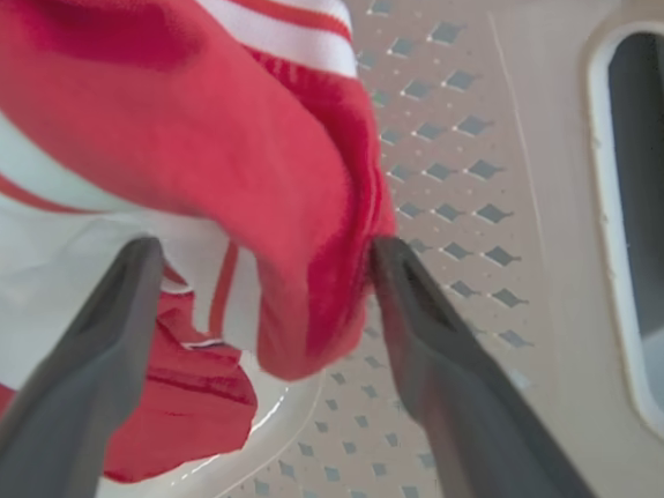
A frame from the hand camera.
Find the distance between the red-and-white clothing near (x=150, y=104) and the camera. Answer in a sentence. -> The camera sees the red-and-white clothing near (x=150, y=104) at a depth of 0.086 meters.
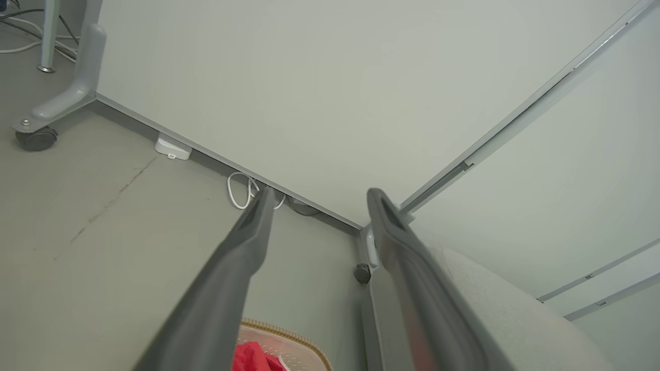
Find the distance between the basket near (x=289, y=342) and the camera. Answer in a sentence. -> The camera sees the basket near (x=289, y=342) at a depth of 0.431 meters.
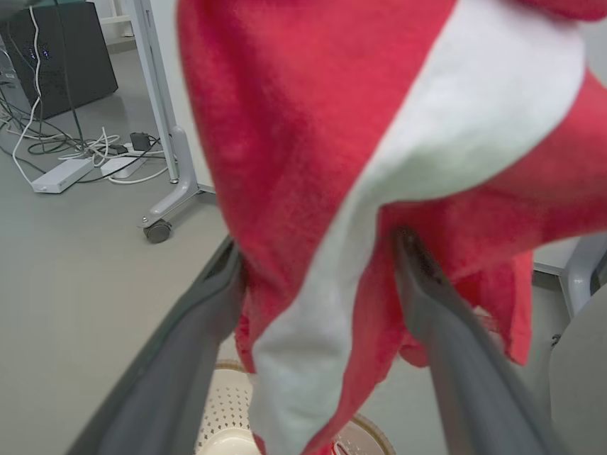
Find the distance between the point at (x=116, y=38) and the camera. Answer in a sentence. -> The camera sees the point at (x=116, y=38) at a depth of 2.512 meters.
